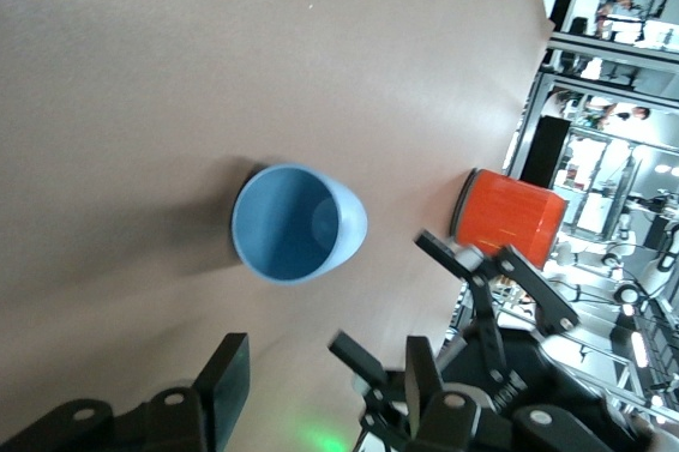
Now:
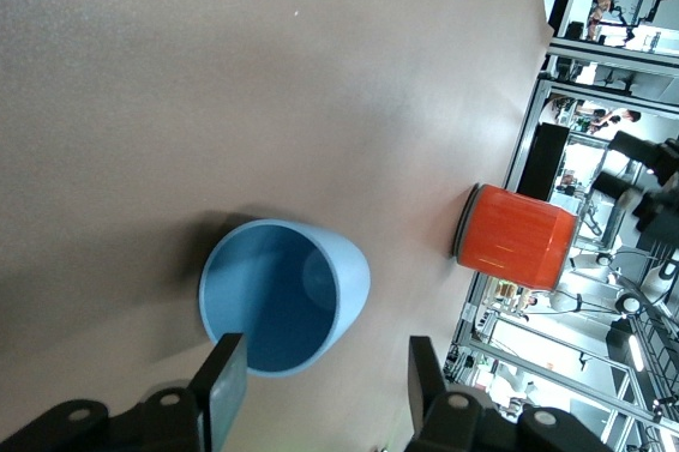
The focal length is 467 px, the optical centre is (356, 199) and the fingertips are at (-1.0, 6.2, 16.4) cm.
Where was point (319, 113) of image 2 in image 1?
[327, 89]
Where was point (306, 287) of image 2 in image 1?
[313, 230]
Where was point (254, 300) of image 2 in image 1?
[272, 235]
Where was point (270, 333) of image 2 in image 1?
[286, 250]
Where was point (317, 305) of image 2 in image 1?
[321, 245]
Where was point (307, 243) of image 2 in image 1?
[319, 189]
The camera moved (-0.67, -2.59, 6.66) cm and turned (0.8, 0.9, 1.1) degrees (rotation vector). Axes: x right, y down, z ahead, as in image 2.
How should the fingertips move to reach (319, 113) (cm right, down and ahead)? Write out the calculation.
Same point in image 1: (327, 89)
Lens distortion: small
With the camera's turn undone = (327, 89) rotated by (-0.8, -0.9, -1.1) degrees = (318, 96)
Disparity in y = 96 − 113 = -17 px
Pixels from centre = 96 − 199 = -103 px
Depth = (focal length × move down − pixels from centre × move ahead) / disparity = (467 × (-2.59) − (-103) × 6.66) / (-17) = (-1209.53 − (-685.98)) / (-17) = -523.55 / (-17) = 30.8 cm
Right of the camera = (x − centre x) × depth / focal length = (319 − 356) × 30.8 / 467 = -2.4 cm
Down from the camera = (y − centre y) × depth / focal length = (113 − 199) × 30.8 / 467 = -5.7 cm
From the fingertips = (right, down, depth) − fingertips = (-2.4, -5.7, 30.8) − (-1.0, 6.2, 16.4) = (-1.4, -11.9, 14.4) cm
Between the fingers? no
